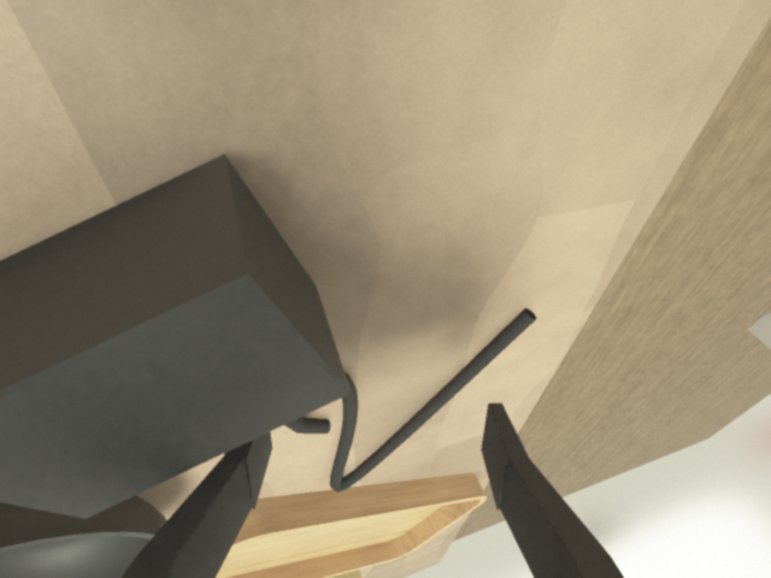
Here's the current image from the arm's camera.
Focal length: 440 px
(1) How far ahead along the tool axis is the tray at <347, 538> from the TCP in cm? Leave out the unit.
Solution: 10.2
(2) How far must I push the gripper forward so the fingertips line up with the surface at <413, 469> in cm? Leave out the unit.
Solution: 8.5
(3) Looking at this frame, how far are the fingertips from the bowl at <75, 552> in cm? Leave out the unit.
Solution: 14.3
